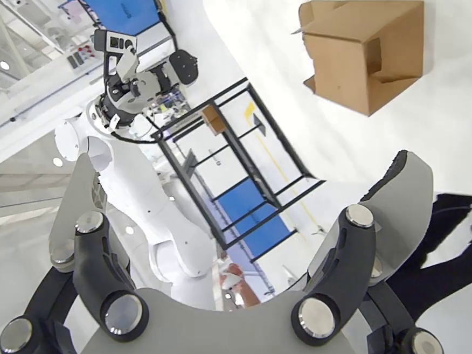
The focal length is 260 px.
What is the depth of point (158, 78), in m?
0.424
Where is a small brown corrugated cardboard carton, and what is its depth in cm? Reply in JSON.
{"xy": [365, 48], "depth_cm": 22.2}
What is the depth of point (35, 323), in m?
0.069
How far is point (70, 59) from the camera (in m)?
3.908
